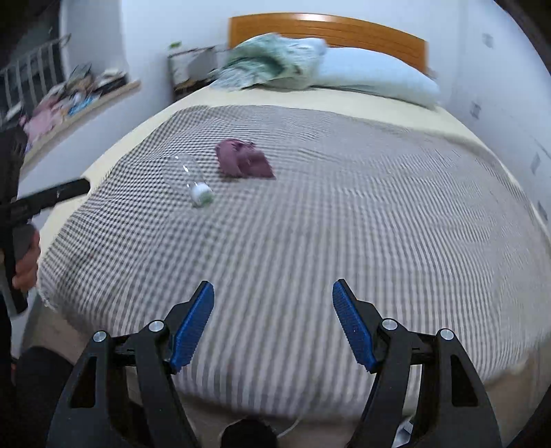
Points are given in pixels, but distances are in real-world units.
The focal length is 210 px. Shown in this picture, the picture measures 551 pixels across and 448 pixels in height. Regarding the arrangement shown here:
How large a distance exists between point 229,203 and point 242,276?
12.5 centimetres

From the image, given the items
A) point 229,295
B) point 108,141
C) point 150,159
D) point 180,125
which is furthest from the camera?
point 108,141

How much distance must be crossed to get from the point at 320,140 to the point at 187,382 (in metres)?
0.520

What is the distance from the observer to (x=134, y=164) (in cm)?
42.5

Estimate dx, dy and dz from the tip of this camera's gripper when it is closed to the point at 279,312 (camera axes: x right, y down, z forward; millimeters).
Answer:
(4, 49, 76)

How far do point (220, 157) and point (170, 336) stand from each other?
0.304 m

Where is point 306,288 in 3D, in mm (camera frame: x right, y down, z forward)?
(35, 65, 223)

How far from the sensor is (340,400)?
149mm

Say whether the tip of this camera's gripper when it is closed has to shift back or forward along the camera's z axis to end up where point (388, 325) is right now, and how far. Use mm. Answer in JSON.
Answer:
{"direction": "back", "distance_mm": 57}

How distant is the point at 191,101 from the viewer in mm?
833

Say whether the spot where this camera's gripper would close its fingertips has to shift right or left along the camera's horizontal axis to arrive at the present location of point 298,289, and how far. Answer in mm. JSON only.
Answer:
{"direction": "right", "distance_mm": 24}

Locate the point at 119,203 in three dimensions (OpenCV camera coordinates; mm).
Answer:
(-297, -47, 327)

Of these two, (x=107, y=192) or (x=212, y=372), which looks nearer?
(x=212, y=372)

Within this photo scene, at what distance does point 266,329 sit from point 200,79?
6.596 ft

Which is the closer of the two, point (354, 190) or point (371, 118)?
point (354, 190)

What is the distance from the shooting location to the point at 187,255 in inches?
9.86

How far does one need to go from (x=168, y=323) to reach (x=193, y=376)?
5.76 inches

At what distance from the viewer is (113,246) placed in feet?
0.856

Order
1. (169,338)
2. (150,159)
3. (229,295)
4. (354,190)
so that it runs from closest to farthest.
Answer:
(169,338), (229,295), (354,190), (150,159)

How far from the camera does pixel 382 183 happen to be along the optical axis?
14.33 inches

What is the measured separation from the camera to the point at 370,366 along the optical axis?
0.199ft

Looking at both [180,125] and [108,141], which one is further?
[108,141]

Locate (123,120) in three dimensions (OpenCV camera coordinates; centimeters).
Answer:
(-107.4, -76.9, 107.5)

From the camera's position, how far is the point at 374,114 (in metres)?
0.689

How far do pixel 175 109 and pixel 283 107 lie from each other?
48.3 cm

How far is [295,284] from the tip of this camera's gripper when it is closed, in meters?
0.102

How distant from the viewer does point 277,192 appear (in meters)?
0.328
